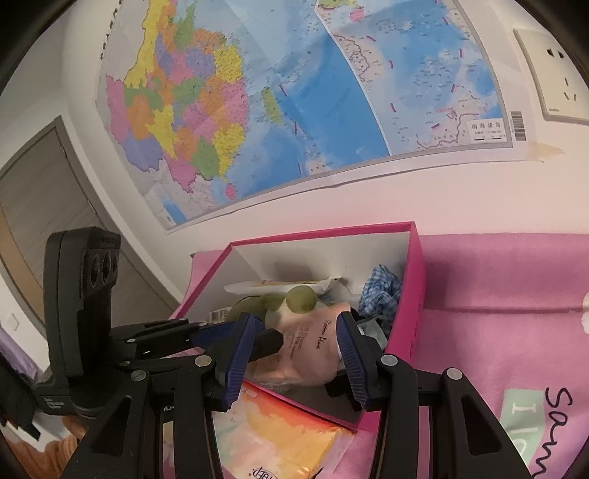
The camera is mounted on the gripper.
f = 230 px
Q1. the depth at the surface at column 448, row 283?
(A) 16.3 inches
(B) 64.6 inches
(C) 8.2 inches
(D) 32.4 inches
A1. C

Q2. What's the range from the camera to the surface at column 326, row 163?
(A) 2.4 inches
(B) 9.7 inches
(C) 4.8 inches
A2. B

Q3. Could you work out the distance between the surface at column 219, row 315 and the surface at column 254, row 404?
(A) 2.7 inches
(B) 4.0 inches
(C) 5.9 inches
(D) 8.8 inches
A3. C

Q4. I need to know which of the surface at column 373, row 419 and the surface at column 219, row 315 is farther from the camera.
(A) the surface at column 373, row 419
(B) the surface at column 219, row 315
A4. B

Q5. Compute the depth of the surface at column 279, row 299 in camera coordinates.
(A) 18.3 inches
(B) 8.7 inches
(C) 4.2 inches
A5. B

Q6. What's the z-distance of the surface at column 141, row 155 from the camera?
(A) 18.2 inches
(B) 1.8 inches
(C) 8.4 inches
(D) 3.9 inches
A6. A

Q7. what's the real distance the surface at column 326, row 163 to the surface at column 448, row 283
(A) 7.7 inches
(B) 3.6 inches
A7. A

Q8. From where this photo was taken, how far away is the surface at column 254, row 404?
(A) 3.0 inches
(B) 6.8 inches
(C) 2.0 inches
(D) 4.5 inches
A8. B

